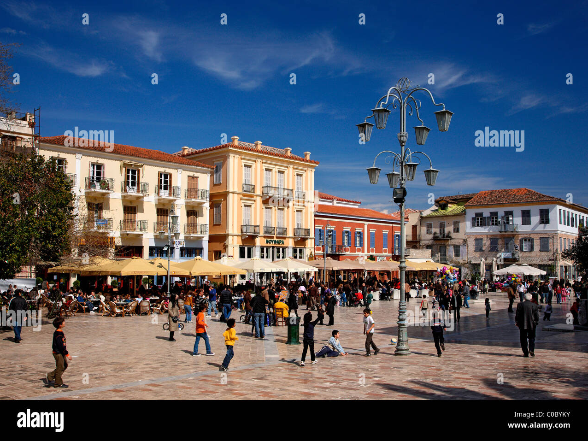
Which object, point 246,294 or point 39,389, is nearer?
point 39,389

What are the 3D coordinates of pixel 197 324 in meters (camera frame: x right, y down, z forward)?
(-2.39, 2.58, 12.03)

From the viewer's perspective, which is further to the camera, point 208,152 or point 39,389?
point 208,152

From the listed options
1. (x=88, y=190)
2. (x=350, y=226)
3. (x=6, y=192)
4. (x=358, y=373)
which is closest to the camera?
(x=358, y=373)

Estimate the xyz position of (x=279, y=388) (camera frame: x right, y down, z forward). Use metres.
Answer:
(-0.26, 2.91, 8.45)

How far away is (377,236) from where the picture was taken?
5085cm

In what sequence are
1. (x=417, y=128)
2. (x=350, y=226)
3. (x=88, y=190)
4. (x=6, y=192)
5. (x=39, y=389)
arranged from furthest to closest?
(x=350, y=226)
(x=88, y=190)
(x=6, y=192)
(x=417, y=128)
(x=39, y=389)

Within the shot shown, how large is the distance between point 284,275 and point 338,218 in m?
8.84

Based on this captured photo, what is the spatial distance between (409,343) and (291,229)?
1149 inches

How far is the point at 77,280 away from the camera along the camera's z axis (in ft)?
90.7

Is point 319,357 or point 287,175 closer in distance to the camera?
point 319,357

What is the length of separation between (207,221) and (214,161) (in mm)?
5782

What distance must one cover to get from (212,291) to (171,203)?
602 inches

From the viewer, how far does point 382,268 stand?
33.0m

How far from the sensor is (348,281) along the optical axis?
33.0 m

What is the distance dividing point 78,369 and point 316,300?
14.2 m

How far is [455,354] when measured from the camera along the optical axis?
1211cm

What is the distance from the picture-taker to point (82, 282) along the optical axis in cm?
3011

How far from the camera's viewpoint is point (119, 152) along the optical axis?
32989mm

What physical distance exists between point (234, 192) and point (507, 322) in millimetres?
24614

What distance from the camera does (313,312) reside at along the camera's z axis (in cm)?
2442

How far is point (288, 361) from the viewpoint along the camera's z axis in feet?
37.3

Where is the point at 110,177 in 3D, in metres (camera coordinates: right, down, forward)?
(-12.29, -2.90, 32.55)
